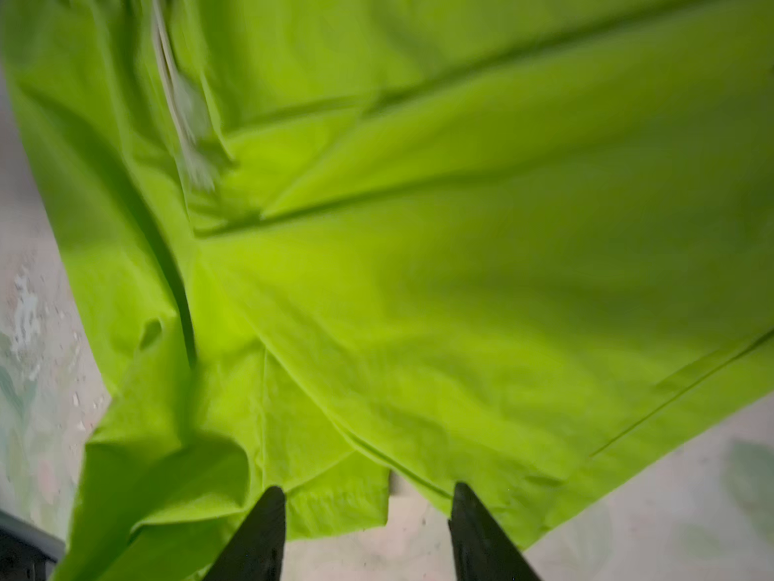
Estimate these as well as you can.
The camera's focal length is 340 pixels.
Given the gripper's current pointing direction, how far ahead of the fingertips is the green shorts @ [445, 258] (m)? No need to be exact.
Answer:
Close to 0.10 m.
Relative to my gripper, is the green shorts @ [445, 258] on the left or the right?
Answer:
Hmm, right.
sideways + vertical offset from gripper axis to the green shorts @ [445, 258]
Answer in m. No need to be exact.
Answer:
Go 0.04 m right and 0.03 m up.
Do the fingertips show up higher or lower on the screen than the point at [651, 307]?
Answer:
The fingertips are lower in the 2D image.
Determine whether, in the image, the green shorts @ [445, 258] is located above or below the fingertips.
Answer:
The green shorts @ [445, 258] appears above the fingertips in the image.
